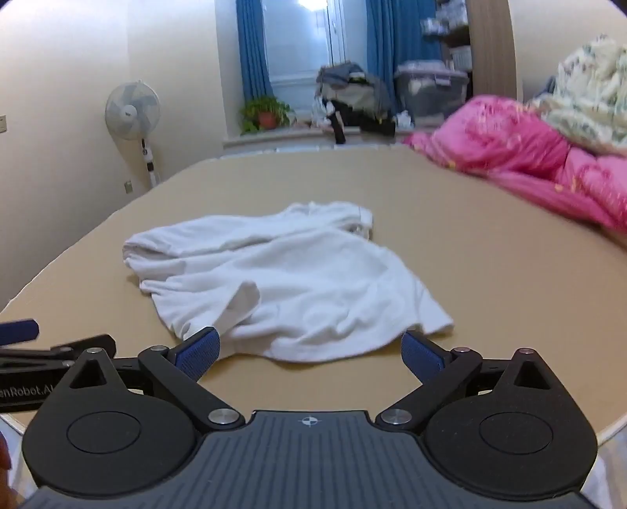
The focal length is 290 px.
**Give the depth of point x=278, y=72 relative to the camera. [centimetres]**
234.9

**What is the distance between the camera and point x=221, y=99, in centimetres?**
186.6

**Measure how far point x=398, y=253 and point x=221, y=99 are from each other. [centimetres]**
201.5

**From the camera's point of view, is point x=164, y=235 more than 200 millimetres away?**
yes

